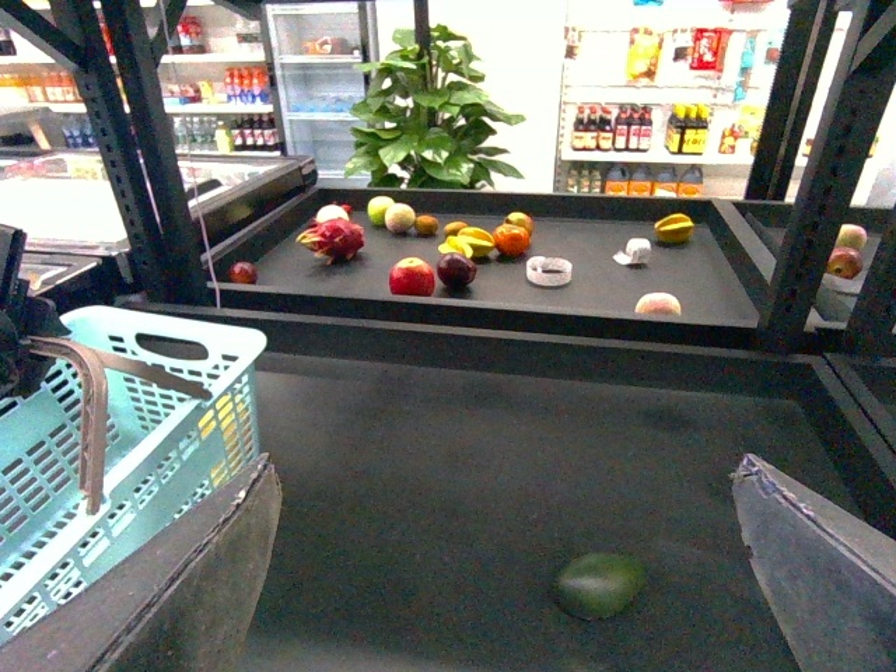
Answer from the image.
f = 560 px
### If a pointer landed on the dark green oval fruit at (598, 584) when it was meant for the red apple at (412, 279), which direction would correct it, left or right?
left

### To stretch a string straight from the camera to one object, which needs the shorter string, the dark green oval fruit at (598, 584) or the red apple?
the dark green oval fruit

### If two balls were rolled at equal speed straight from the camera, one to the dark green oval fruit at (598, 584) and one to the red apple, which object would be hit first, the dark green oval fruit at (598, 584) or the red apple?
the dark green oval fruit

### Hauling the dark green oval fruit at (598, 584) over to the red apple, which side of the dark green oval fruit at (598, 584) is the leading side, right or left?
left

